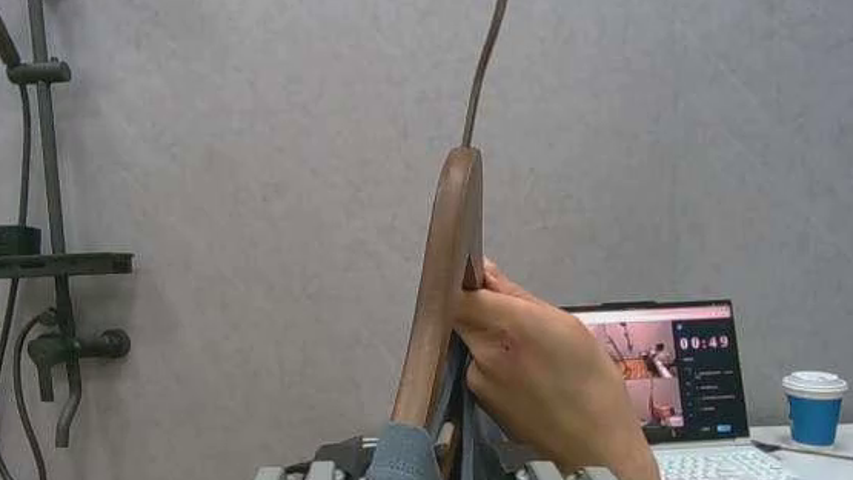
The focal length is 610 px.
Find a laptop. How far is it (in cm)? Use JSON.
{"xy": [667, 370], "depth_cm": 98.2}
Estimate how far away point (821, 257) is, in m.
1.129
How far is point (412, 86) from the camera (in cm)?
114.8
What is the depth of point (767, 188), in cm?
112.3
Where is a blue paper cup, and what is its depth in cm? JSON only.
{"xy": [812, 406], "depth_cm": 97.6}
